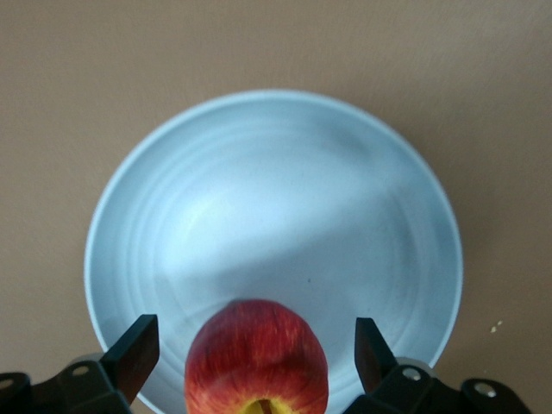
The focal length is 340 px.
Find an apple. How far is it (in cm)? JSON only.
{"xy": [256, 354], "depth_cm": 14.8}
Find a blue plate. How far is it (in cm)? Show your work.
Location: (277, 198)
Edge pixels: (84, 252), (461, 252)
Apparent span = 461 − 84 = 377 px
Physical span ≈ 19.4 cm
Distance = focal length × physical span / apparent span = 340 × 19.4 / 377 = 17.5 cm
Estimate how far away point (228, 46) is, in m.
0.180
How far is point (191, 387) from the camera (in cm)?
15.2
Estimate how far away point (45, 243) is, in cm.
19.7
